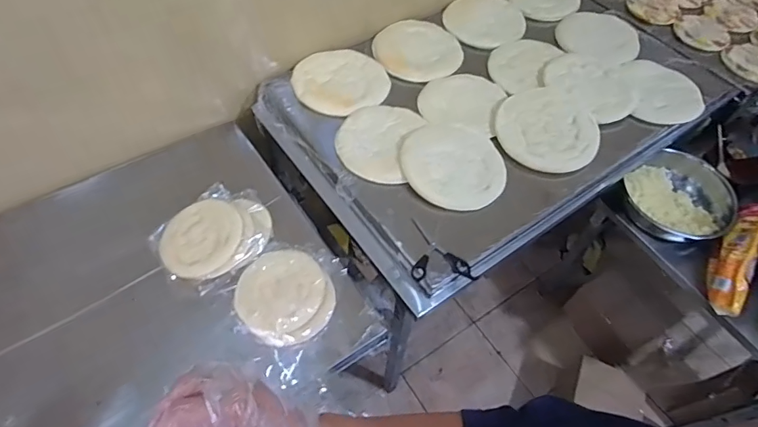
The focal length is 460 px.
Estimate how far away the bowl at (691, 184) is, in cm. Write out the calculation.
Edge pixels: (625, 197), (737, 197)
True span ≈ 27.4 cm
Apparent span = 737 − 625 = 112 px
Depth = focal length × true span / apparent span = 460 × 27.4 / 112 = 112.5 cm
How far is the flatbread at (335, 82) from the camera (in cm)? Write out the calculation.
Edge pixels: (291, 82), (391, 82)
True span ≈ 22.3 cm
Apparent span = 391 − 291 = 100 px
Depth = focal length × true span / apparent span = 460 × 22.3 / 100 = 102.6 cm
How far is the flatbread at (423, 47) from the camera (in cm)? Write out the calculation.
Edge pixels: (371, 51), (463, 51)
True span ≈ 21.7 cm
Apparent span = 463 − 371 = 92 px
Depth = focal length × true span / apparent span = 460 × 21.7 / 92 = 108.5 cm
